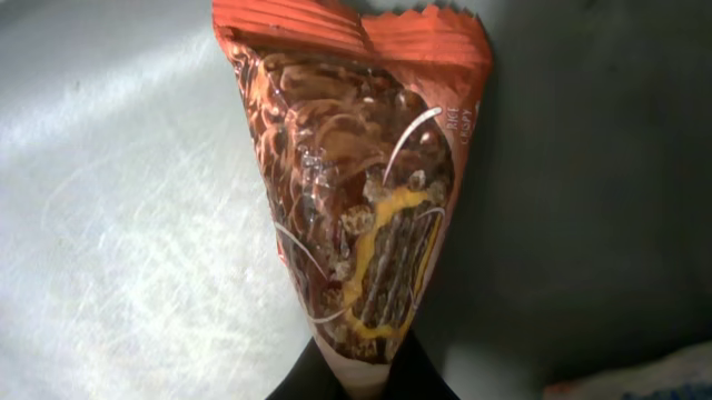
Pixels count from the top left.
Is the spot at pixel column 305, row 200 at a shallower depth than the spot at pixel column 188, row 382?
[A] No
[B] Yes

B

In terms of depth, which comes first from the camera: the spot at pixel column 406, row 198 or the spot at pixel column 515, row 357?
[A] the spot at pixel column 515, row 357
[B] the spot at pixel column 406, row 198

B

What's the as-the-crow-flies distance from the spot at pixel column 73, row 32 to the spot at pixel column 305, row 200?
[A] 10 centimeters
[B] 6 centimeters

B

